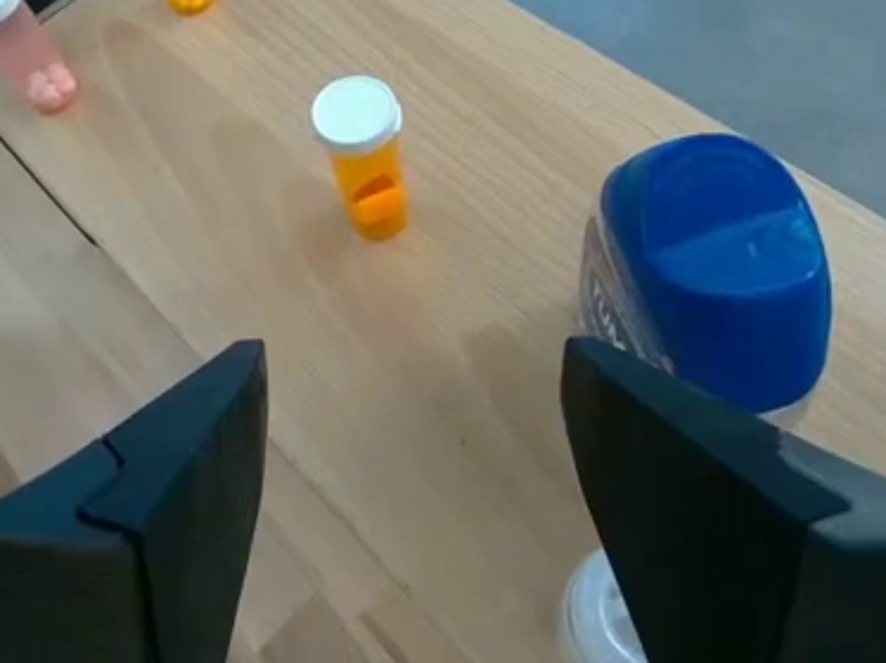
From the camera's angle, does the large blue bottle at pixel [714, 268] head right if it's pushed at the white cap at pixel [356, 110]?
No
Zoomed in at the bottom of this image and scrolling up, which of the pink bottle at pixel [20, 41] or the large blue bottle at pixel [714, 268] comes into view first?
The large blue bottle
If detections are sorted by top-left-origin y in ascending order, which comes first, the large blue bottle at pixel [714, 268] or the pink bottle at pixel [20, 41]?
The pink bottle
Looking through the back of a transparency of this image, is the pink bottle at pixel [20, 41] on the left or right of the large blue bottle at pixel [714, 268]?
Right
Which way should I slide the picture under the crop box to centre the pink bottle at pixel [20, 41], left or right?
Right
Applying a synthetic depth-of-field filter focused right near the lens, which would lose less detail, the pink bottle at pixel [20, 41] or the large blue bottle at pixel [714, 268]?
The large blue bottle
